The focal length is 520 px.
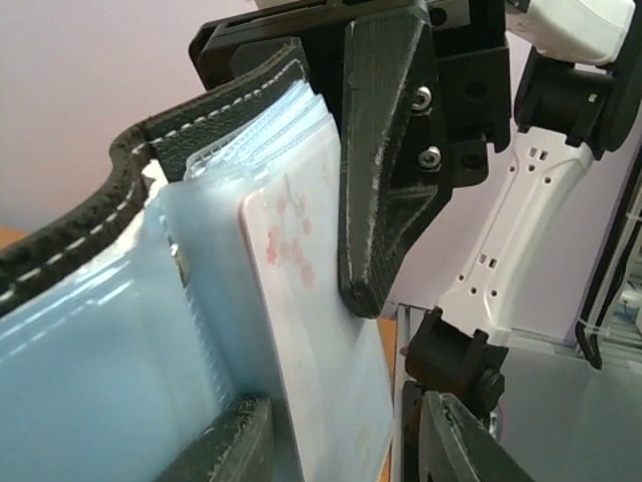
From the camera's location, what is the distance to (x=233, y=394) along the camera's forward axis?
0.09 m

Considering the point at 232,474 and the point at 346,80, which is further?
the point at 346,80

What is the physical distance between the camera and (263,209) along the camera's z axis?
8.4 cm

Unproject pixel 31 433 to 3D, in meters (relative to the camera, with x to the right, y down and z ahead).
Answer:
(-0.032, 0.021, 0.058)

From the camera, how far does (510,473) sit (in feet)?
0.21

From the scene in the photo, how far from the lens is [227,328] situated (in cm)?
8.3

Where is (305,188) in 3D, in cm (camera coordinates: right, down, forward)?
(-0.3, -1.0, 10.1)

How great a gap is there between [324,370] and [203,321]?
31 mm

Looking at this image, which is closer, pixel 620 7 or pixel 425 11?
pixel 425 11

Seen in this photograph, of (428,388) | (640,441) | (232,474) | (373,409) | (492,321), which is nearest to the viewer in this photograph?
(232,474)

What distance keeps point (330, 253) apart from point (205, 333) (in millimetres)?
37

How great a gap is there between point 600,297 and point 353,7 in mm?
740

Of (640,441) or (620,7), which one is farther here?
(640,441)

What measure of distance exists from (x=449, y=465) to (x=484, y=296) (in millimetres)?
406

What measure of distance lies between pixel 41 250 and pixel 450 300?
0.45 m

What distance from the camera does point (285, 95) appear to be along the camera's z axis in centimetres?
10.9

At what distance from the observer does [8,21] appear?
766mm

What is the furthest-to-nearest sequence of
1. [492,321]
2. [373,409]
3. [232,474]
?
[492,321]
[373,409]
[232,474]

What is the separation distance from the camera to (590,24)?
1.182 ft

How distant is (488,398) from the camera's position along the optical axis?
457 millimetres

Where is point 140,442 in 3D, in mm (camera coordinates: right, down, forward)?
(-24, 27, 69)

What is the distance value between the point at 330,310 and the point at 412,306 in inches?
29.09

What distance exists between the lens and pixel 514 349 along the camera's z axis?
29.62 inches
